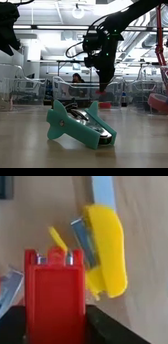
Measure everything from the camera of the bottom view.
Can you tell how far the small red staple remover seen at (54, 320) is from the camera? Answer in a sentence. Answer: I'd estimate 9.6cm.
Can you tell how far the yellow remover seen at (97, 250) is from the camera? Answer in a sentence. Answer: I'd estimate 14.7cm.
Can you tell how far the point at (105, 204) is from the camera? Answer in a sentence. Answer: I'd estimate 16.2cm.
